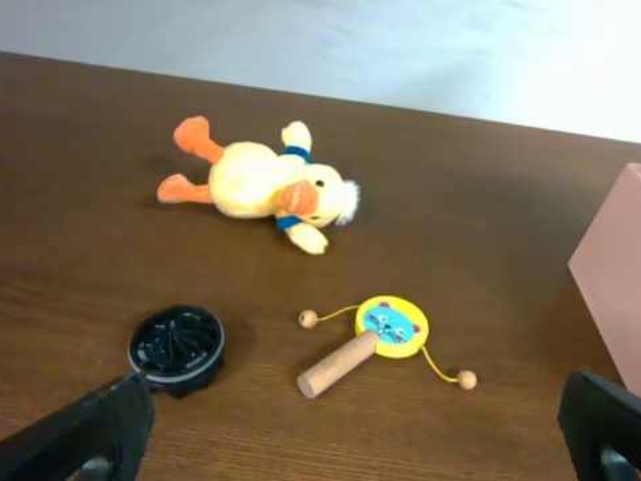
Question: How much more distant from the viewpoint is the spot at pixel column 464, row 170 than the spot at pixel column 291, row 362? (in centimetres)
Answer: 20.0 centimetres.

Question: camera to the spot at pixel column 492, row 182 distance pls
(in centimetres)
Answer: 45.8 centimetres.

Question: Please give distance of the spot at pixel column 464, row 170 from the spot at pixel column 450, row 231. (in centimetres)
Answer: 11.9 centimetres.

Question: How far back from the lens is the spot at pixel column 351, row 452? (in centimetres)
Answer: 23.1 centimetres.

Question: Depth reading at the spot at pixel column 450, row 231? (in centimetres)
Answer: 38.5 centimetres.

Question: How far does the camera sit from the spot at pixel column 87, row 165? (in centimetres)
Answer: 42.5 centimetres.

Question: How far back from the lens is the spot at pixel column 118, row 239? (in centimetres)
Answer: 34.9 centimetres.

